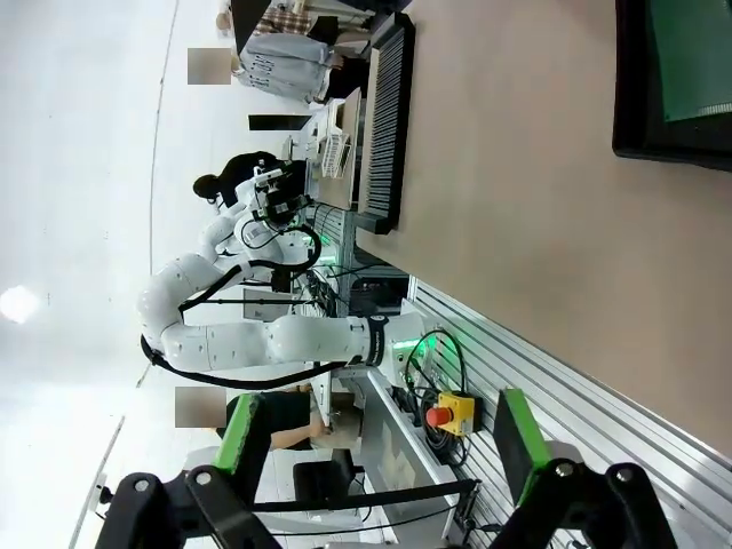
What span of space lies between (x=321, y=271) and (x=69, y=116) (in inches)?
157.69

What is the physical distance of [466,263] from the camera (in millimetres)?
577

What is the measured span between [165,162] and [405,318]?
4.267 metres

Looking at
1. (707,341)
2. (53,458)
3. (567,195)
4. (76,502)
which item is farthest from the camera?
(53,458)

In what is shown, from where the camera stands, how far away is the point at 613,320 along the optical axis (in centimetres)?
31.4

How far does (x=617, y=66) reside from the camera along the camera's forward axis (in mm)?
263

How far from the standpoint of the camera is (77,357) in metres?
4.382

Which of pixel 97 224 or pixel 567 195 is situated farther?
pixel 97 224

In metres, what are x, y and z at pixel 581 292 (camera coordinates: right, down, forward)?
(0.203, 0.007, 0.356)

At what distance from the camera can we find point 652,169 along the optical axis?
26.8 cm

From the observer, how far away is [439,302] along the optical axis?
972 millimetres

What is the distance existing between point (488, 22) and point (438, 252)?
37.0cm

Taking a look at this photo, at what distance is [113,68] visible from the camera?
3.644 m

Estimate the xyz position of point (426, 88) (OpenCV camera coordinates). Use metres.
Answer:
(0.110, -0.366, 0.709)

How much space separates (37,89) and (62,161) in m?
0.999

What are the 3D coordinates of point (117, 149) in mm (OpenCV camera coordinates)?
(-2881, -1560, 3980)

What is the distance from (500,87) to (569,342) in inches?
13.15

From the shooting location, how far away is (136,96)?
386.7 cm

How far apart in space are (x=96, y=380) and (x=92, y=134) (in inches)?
115.01

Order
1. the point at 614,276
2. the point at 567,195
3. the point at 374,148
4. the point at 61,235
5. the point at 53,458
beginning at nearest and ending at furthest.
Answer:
the point at 614,276
the point at 567,195
the point at 374,148
the point at 53,458
the point at 61,235

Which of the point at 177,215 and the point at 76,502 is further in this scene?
the point at 177,215

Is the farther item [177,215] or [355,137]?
[177,215]

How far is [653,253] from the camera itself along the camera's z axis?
272mm
